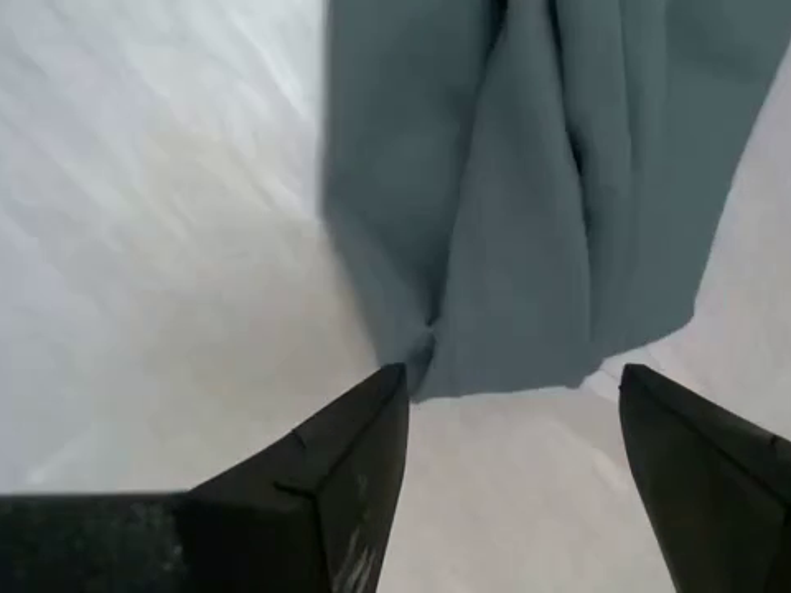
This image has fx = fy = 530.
- Determine the lateral and vertical displacement of the end effector required to align it with the dark teal-green cloth garment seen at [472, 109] in the gripper's own frame. Give it in centimetres.
- Left: 0.7 centimeters, up: 5.3 centimeters
- Estimate the distance between the camera and the dark teal-green cloth garment. Give it in centimetres.
- Approximately 16.8 centimeters
